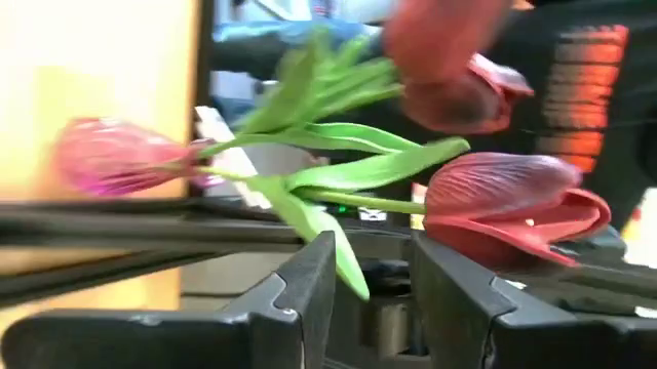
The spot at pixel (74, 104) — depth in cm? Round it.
Around 29 centimetres

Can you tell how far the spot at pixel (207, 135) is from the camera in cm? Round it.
Around 41 centimetres

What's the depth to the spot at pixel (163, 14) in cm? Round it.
Around 36 centimetres

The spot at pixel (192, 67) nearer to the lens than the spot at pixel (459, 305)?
No

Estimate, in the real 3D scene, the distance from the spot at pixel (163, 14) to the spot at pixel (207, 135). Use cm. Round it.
Around 14 centimetres

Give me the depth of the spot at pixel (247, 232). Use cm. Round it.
Around 24 centimetres

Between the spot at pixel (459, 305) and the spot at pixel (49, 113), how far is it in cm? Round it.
Around 35 centimetres

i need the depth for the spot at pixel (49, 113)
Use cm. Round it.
Around 28 centimetres

